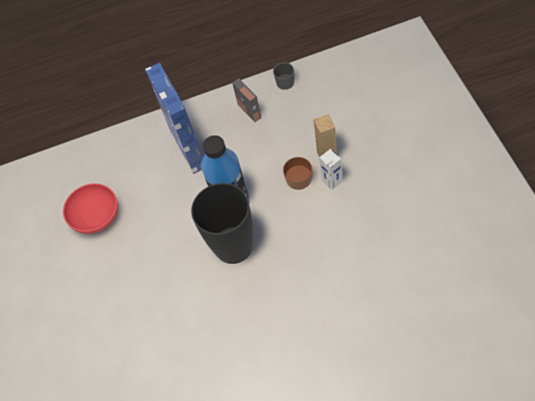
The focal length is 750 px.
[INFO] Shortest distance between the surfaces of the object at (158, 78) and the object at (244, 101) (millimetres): 97
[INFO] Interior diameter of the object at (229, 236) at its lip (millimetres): 76
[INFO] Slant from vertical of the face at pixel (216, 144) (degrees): 90
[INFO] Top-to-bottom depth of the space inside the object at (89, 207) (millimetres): 28
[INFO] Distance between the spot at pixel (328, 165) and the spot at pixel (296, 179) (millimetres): 85
